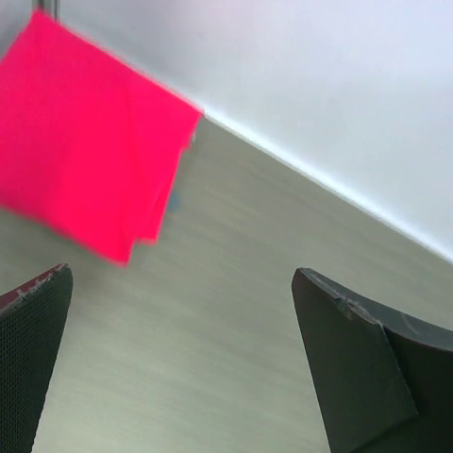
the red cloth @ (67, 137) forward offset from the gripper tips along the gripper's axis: 10.1 in
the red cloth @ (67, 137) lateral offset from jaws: Left by 5.2 in
